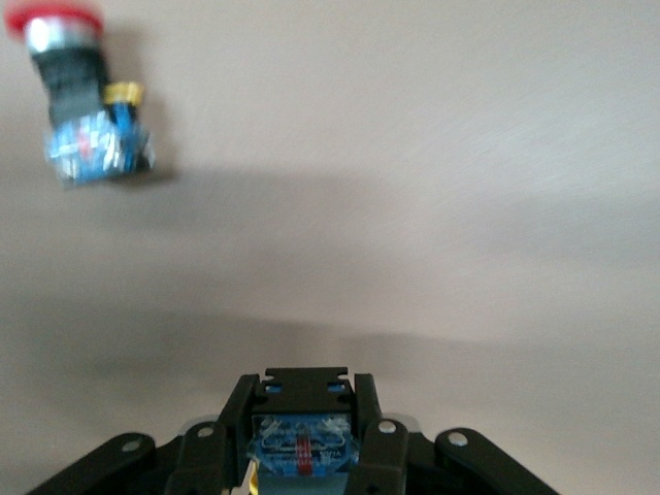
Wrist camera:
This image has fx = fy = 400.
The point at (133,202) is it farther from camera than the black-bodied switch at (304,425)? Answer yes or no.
yes

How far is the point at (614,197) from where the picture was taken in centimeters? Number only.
18.9

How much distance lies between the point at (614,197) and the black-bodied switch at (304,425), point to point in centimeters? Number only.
17.5

